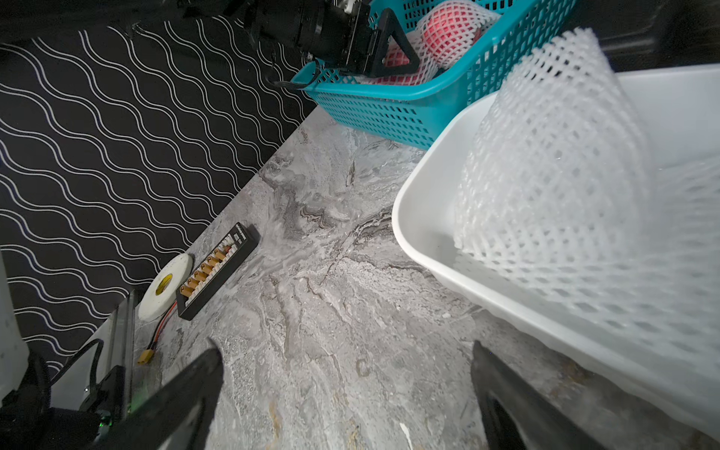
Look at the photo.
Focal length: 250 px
The small black board at (218, 269) would end up on which side, left or right, if the picture were turned through 180°?
=> right
If I add a logo on one half, which half makes it overlap the part of the small black board at (218, 269), left or right?
=> left
